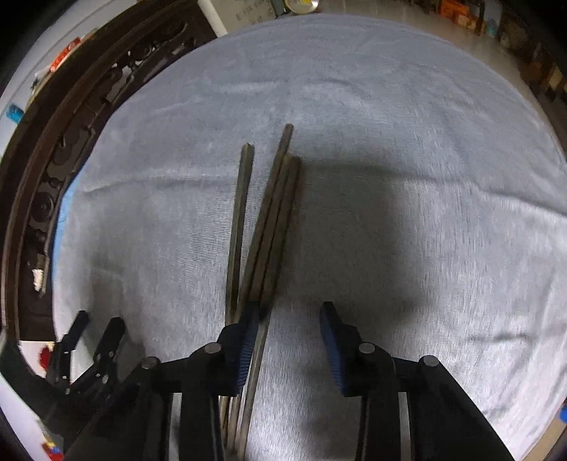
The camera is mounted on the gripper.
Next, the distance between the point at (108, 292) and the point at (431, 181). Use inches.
12.2 inches

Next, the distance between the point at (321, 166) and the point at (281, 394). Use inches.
6.3 inches

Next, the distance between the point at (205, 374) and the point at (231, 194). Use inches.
5.0 inches

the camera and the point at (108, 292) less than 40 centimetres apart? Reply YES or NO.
YES

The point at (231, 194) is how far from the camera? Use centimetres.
15.8 centimetres

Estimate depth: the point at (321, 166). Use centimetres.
14.7 centimetres

